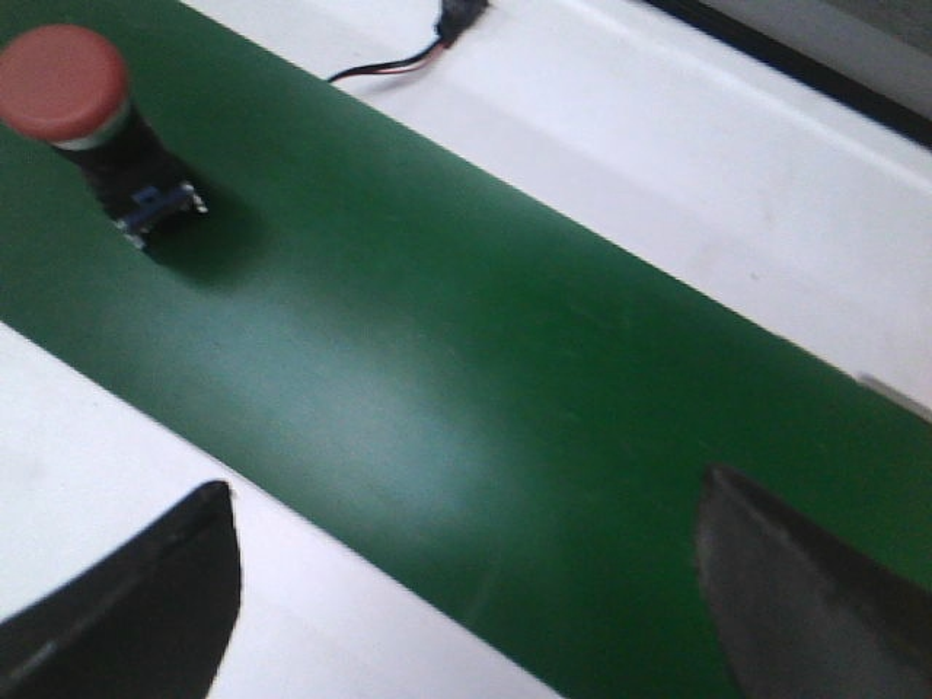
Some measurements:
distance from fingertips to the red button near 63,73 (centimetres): 17.0
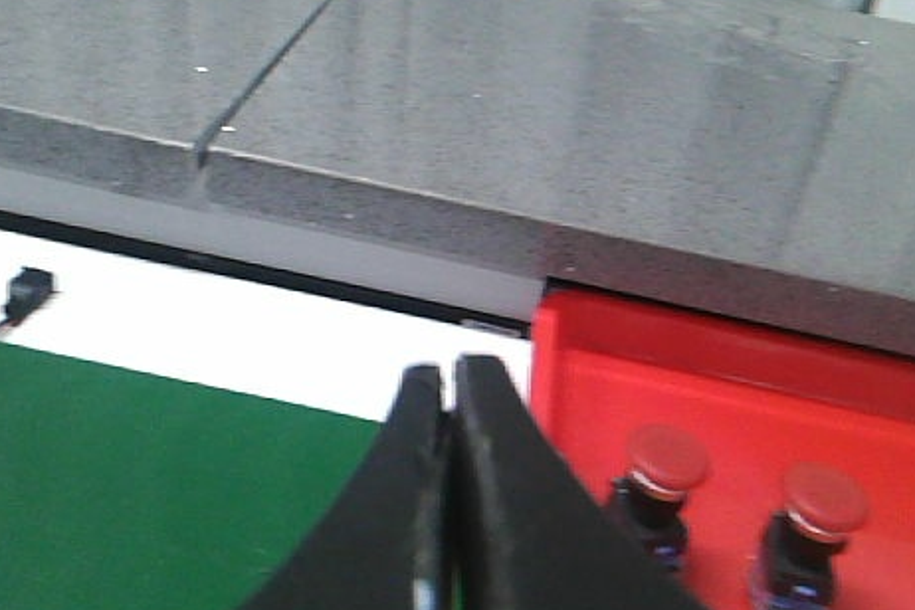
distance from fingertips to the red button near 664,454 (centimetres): 34.3
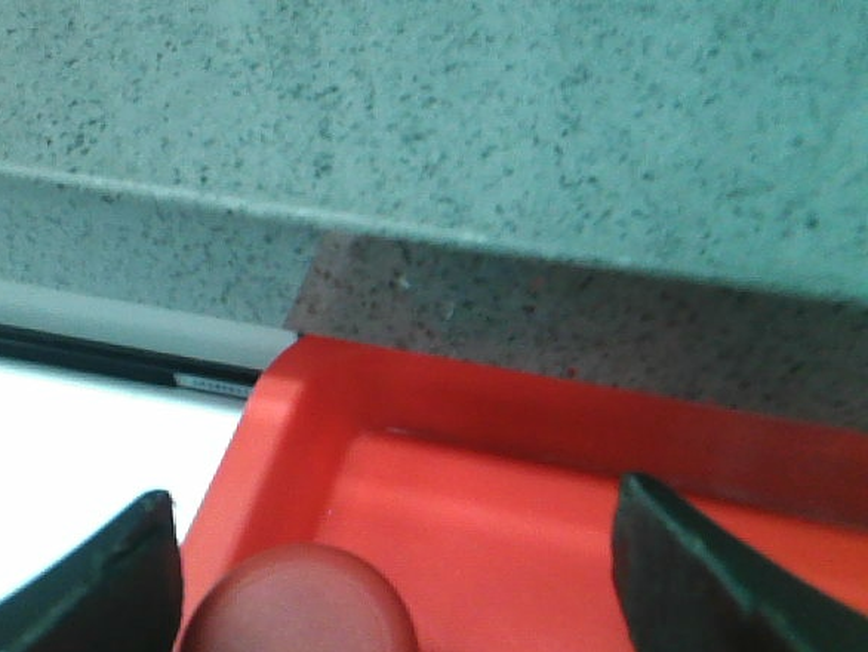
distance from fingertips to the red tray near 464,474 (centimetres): 10.0
